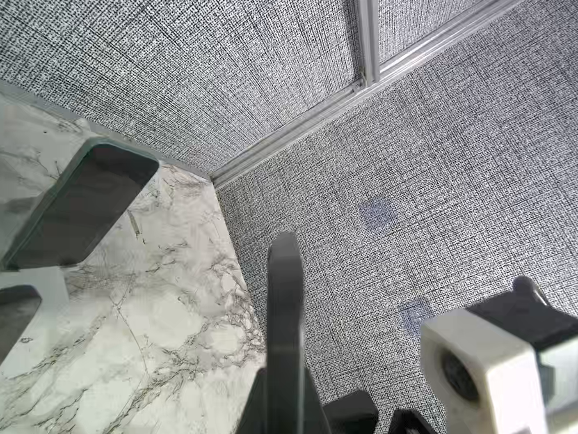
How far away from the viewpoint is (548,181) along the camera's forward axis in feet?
1.854

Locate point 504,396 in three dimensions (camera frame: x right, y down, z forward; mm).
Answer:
(66, 52, 86)

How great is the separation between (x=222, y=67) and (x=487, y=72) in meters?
0.560

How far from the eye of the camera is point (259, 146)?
0.757 meters

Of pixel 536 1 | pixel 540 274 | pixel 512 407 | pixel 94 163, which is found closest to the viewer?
pixel 512 407

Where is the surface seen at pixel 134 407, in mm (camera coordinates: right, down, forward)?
(-182, 210, 309)

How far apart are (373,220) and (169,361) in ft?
1.644

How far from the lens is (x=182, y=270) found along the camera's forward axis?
483 millimetres

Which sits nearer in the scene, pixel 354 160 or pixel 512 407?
pixel 512 407

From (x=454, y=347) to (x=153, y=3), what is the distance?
47.9 cm

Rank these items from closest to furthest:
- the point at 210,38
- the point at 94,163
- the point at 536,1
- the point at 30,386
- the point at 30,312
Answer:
the point at 30,312 → the point at 94,163 → the point at 30,386 → the point at 210,38 → the point at 536,1

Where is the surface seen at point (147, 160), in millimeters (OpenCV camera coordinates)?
(-131, -49, 252)

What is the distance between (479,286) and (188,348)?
1.888 ft

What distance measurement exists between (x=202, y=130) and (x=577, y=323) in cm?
63.7

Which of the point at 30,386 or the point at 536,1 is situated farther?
the point at 536,1

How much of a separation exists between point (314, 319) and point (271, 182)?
1.149ft

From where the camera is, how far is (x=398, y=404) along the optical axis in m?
0.600

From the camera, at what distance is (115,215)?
0.897 ft

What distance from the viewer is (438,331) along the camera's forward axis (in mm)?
108

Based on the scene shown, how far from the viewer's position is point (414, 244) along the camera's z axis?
2.056ft

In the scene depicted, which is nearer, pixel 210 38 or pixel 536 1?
pixel 210 38

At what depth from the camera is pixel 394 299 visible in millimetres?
627

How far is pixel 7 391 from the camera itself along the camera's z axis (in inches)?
8.69
